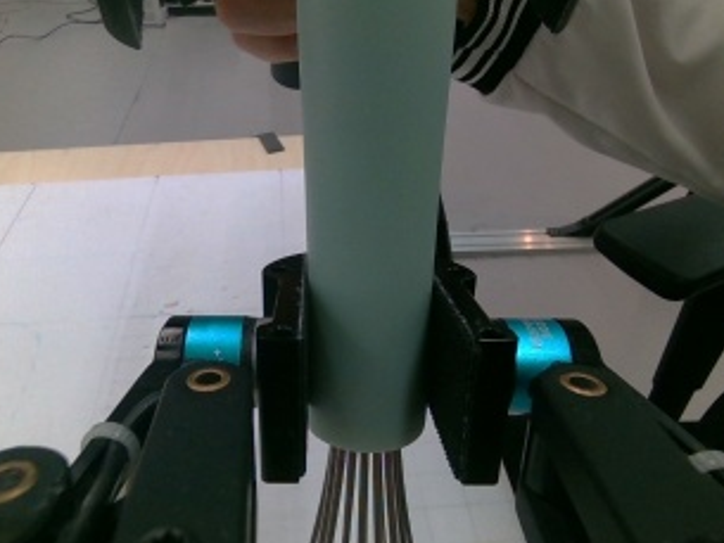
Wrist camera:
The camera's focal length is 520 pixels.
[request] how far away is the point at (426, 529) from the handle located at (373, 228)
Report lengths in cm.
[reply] 24.6 cm
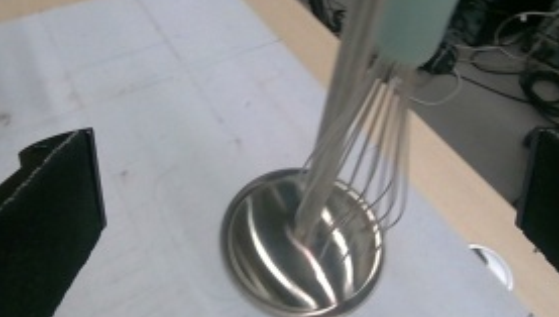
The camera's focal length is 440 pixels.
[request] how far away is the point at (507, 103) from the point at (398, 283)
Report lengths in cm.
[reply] 132.2 cm
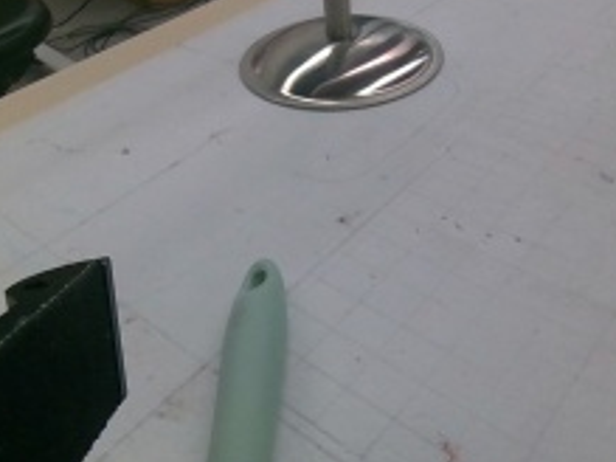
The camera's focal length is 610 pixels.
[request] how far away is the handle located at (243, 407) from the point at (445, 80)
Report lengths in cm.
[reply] 28.9 cm
